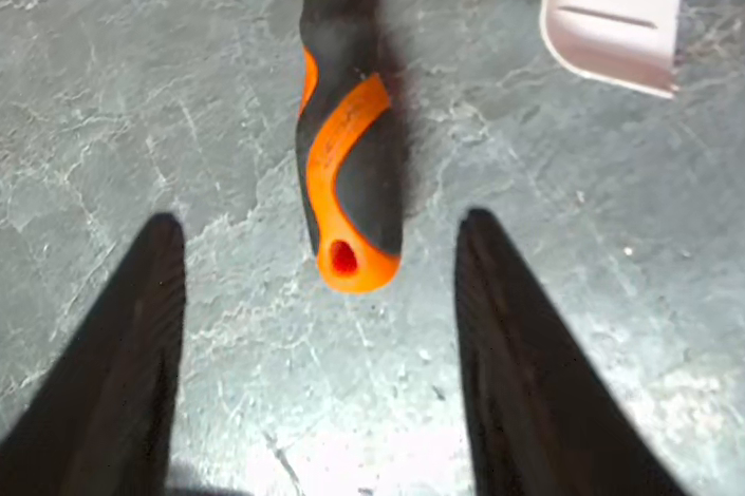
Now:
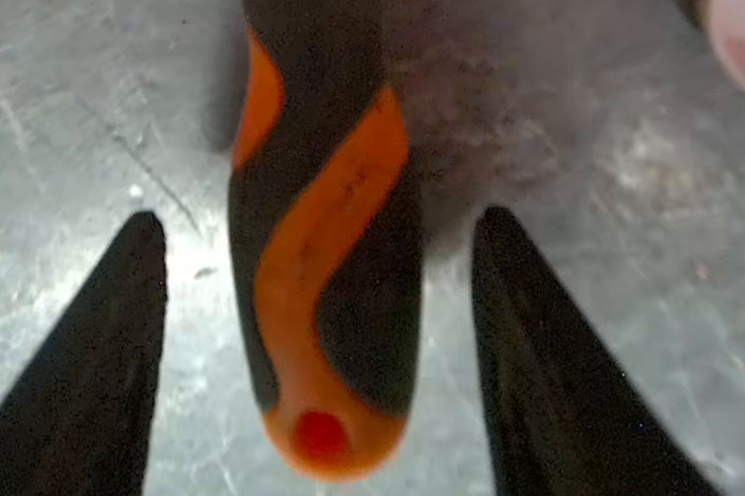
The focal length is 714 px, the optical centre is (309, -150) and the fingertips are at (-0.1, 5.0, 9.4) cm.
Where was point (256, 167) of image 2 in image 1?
[305, 113]
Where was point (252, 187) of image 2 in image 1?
[304, 123]
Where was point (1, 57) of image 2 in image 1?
[183, 83]
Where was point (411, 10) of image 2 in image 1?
[398, 41]
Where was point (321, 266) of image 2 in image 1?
[336, 155]
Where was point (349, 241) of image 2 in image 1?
[351, 141]
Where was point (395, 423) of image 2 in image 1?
[389, 259]
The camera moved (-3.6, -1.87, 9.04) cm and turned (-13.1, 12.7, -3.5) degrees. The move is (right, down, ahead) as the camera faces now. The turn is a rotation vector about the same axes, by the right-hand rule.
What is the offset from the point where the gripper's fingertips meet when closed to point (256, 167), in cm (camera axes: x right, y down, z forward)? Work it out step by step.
In image 1: (305, 113)
Lens distortion: small
Without the rotation = (305, 113) rotated by (13.1, -12.7, 3.5) degrees = (137, -62)
Shift in y = -62 - 167 = -229 px
Pixels from centre = -62 - (-150) = 88 px
Depth = (focal length * move down - pixels from centre * move ahead) / shift = (714 * (-1.87) - 88 * 9.04) / (-229) = (-1335.18 - 795.52) / (-229) = -2130.7 / (-229) = 9.3 cm
Right of the camera: about -0.7 cm
Down from the camera: about 3.9 cm
From the fingertips = (right, down, depth) - fingertips = (-0.7, 3.9, 9.3) - (-0.1, 5.0, 9.4) = (-0.6, -1.1, -0.1) cm
Is that point where the fingertips would close? maybe
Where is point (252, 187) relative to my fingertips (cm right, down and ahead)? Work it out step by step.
In image 1: (304, 123)
Lens distortion: small
Without the rotation = (304, 123) rotated by (13.1, -12.7, 3.5) degrees = (136, -53)
Shift in y = -53 - 187 = -240 px
Pixels from centre = -53 - (-150) = 97 px
Depth = (focal length * move down - pixels from centre * move ahead) / shift = (714 * (-1.87) - 97 * 9.04) / (-240) = (-1335.18 - 876.88) / (-240) = -2212.06 / (-240) = 9.2 cm
Right of the camera: about -0.7 cm
Down from the camera: about 4.1 cm
From the fingertips = (right, down, depth) - fingertips = (-0.7, 4.1, 9.2) - (-0.1, 5.0, 9.4) = (-0.6, -0.9, -0.2) cm
Is that point where the fingertips would close? yes
